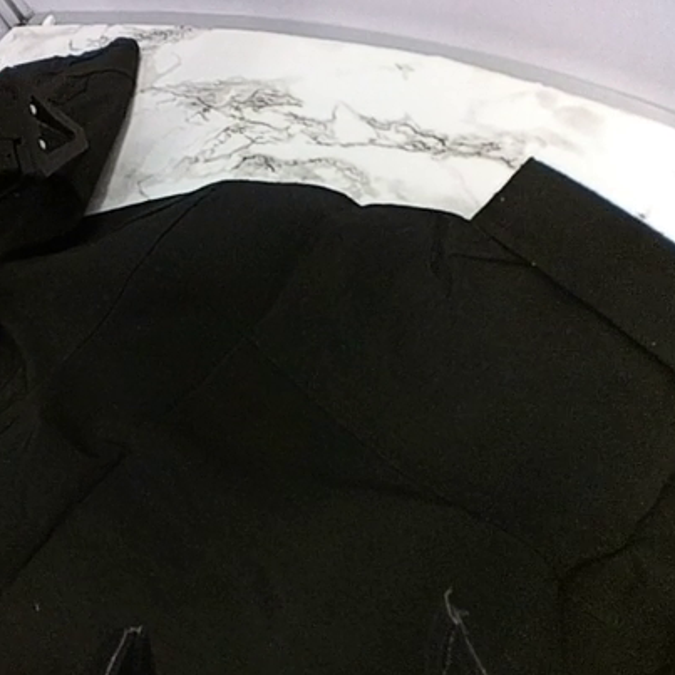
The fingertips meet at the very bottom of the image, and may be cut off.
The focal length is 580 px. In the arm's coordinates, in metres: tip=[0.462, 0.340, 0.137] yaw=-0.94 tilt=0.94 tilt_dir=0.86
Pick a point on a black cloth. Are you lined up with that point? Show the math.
Black cloth: pixel (275, 414)
Where the gripper would land if lowered straight down: (369, 638)
Error right in the image ≈ -0.034 m
Error up in the image ≈ 0.093 m
Image right, in the arm's axes = (cos(yaw), sin(yaw)) = (cos(-0.94), sin(-0.94)) = (0.590, -0.808)
Image up, in the arm's axes = (-sin(yaw), cos(yaw)) = (0.808, 0.590)
Move = error right × image right + error up × image up = -0.034 × (0.590, -0.808) + 0.093 × (0.808, 0.590) = (0.055, 0.082) m
New position = tip + move = (0.462, 0.340) + (0.055, 0.082) = (0.517, 0.422) m
Length of the move = √(0.055² + 0.082²) = 0.099 m
Lined up (within 0.02 m)? 0.099 ≥ 0.02, so no
